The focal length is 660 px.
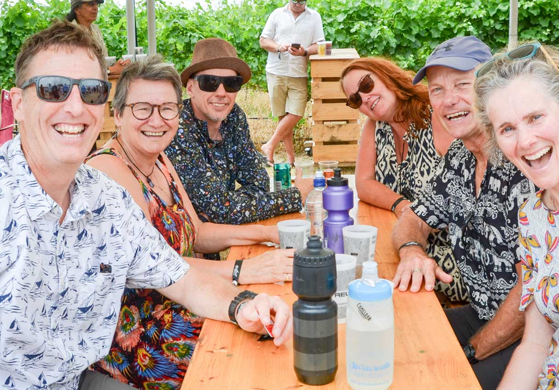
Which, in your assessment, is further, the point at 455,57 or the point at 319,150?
the point at 319,150

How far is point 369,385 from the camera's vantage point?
1381mm

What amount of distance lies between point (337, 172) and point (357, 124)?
197 inches

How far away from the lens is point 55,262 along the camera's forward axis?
169 cm

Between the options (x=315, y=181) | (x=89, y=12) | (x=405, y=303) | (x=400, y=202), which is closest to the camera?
(x=405, y=303)

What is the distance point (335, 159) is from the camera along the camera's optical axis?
7038 millimetres

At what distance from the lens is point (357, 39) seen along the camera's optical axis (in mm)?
10882

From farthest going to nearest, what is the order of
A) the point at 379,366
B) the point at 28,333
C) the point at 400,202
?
the point at 400,202 > the point at 28,333 > the point at 379,366

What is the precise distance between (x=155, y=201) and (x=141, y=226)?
439mm

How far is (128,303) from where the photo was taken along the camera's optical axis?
7.23 feet

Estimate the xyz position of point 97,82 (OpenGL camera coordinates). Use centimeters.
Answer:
(-47, 29, -175)

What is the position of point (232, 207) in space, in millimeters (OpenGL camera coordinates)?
(-205, -56, -2927)

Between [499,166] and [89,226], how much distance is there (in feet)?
4.30

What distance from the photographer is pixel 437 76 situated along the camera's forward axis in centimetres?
253

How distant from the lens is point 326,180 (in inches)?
85.4

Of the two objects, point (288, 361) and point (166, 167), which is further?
point (166, 167)

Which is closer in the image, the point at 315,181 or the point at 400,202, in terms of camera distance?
the point at 315,181

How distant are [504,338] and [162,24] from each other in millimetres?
10644

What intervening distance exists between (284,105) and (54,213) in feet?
22.3

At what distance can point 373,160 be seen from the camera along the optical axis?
3272 millimetres

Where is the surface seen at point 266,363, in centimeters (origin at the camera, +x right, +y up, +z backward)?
(-3, -40, -158)

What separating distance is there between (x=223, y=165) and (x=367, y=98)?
779 mm

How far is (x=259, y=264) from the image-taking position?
2.16 metres
